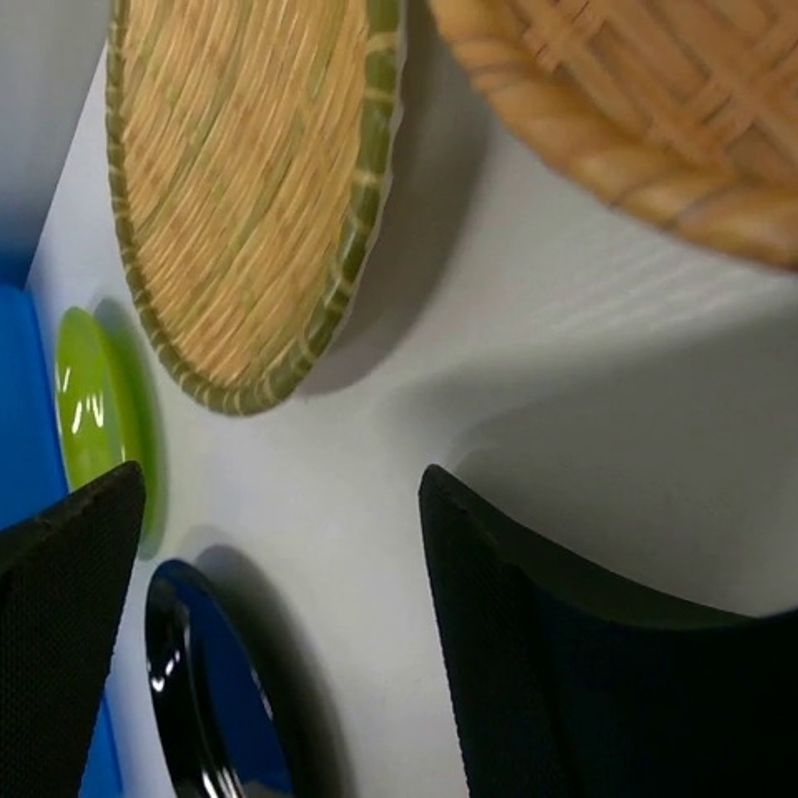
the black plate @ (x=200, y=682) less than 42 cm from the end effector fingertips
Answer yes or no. yes
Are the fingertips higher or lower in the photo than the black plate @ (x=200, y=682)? In the photo, the fingertips appear higher than the black plate @ (x=200, y=682).
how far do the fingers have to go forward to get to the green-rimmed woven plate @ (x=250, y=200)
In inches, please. 3.5 in more.
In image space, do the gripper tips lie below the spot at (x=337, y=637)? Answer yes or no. No.
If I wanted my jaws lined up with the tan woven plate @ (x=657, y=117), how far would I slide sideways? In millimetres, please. Close to 50 mm to the right.
